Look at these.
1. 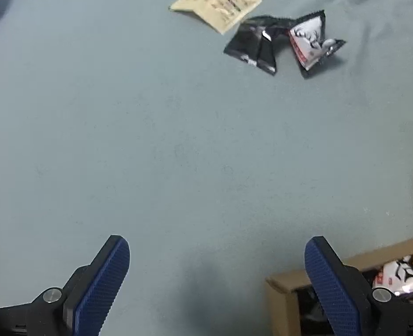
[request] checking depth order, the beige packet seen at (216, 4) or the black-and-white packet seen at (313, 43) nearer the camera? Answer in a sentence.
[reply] That's the black-and-white packet.
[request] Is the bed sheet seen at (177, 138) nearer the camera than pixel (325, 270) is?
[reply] Nope.
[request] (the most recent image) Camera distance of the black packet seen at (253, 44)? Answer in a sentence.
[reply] The black packet seen at (253, 44) sits about 9.3 in away.
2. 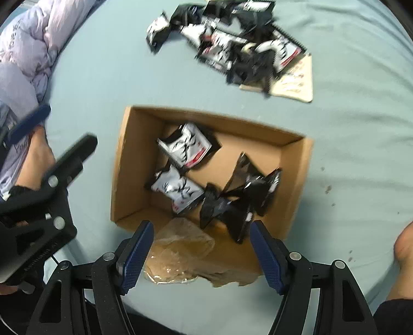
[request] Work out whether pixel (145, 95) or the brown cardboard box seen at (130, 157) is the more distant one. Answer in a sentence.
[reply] Pixel (145, 95) sits farther back.
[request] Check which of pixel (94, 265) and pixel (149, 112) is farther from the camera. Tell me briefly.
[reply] Looks like pixel (149, 112).
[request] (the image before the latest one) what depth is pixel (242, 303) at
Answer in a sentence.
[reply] The depth is 7.7 in.
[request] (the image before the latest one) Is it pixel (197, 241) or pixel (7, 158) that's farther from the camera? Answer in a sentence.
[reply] Pixel (7, 158) is the more distant one.
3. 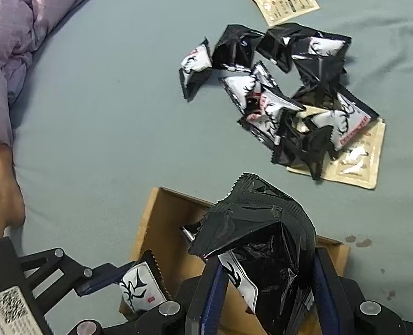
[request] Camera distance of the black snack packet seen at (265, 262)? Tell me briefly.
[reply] Depth: 3.7 in.
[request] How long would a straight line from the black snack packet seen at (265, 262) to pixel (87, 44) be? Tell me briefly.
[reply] Around 22.1 in.
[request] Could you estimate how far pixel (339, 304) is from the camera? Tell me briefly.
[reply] Roughly 2.7 in.
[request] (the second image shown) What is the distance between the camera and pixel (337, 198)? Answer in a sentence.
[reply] I'd estimate 5.8 in.
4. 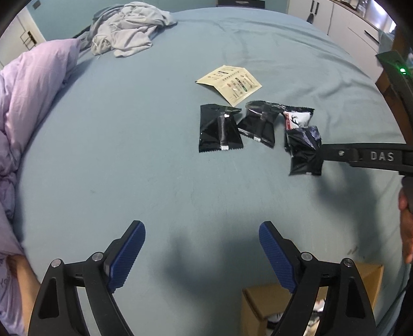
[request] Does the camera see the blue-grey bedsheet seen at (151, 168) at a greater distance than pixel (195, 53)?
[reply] Nope.
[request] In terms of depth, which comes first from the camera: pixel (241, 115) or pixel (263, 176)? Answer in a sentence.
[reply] Pixel (263, 176) is in front.
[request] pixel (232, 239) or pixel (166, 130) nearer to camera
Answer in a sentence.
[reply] Pixel (232, 239) is closest.
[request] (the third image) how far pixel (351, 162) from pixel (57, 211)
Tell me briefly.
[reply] Best guess: 16.7 in.
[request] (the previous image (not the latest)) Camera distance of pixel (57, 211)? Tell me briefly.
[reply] Estimated at 16.2 in.
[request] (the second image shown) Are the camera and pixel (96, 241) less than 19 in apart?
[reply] Yep.
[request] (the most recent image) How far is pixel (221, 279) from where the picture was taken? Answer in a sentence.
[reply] It's about 6.1 in away.
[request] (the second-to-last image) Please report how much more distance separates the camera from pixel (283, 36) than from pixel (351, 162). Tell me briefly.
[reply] By about 1.7 in.
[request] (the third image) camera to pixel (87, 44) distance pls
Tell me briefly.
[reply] Close to 19.8 in.
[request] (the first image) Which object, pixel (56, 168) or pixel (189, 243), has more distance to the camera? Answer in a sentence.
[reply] Pixel (56, 168) is farther.
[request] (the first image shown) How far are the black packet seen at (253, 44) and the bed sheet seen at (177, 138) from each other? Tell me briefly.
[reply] Roughly 4.5 in.
